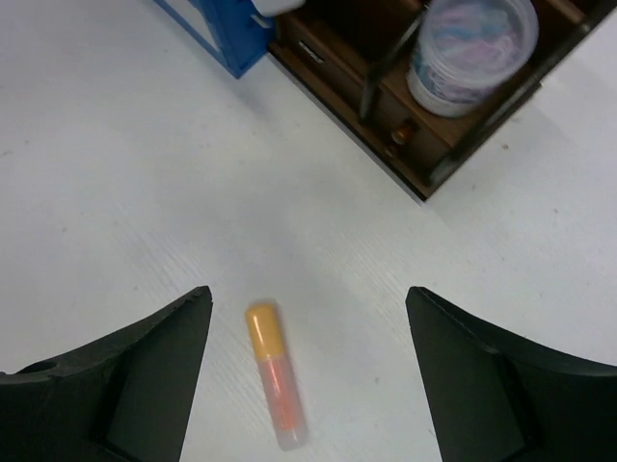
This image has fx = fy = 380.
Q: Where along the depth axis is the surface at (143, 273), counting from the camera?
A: ~0.331 m
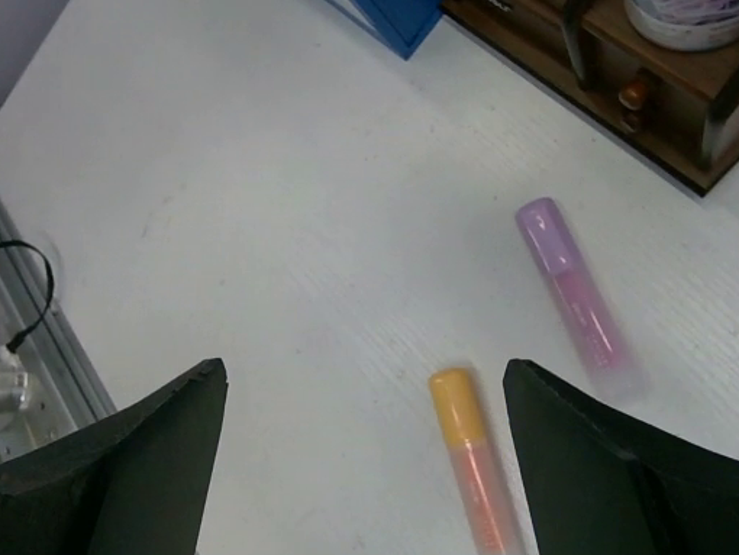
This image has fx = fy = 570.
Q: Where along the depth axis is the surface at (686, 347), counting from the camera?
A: ~0.290 m
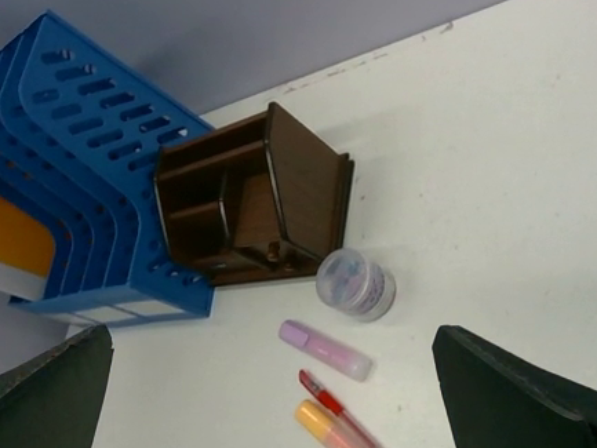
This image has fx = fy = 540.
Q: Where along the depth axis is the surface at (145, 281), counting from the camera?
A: ~0.615 m
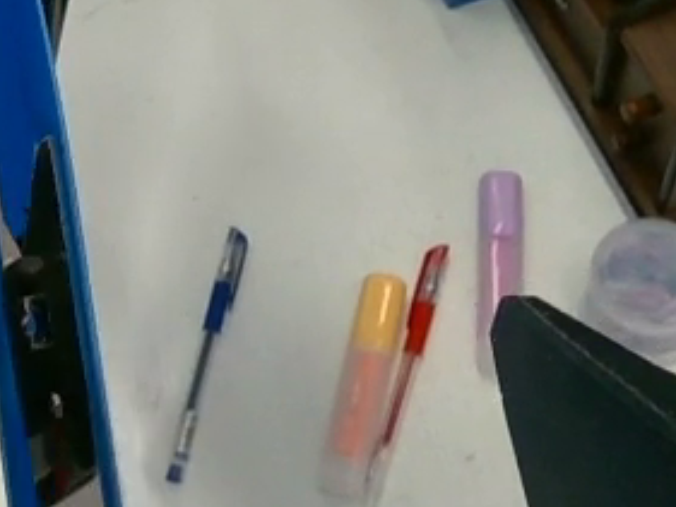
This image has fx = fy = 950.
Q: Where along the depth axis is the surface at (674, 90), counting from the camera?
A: ~0.472 m
